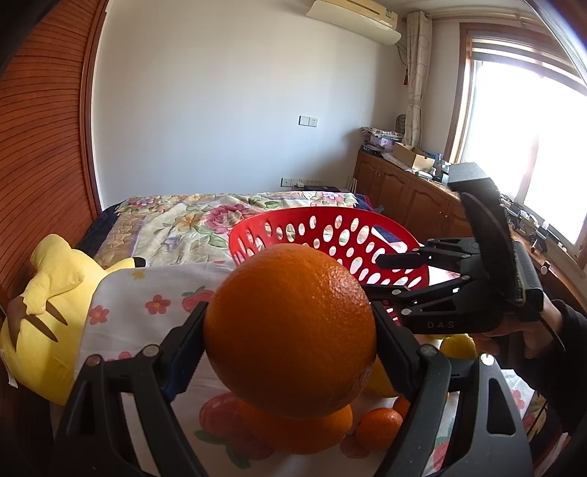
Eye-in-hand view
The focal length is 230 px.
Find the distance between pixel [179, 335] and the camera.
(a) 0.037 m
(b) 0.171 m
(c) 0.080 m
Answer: (c)
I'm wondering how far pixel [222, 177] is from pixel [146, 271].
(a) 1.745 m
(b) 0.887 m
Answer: (a)
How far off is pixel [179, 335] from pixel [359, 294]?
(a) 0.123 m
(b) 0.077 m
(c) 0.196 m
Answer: (b)
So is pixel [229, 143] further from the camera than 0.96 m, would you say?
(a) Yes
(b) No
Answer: (a)
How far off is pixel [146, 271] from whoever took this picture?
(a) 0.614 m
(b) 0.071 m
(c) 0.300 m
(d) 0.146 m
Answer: (c)
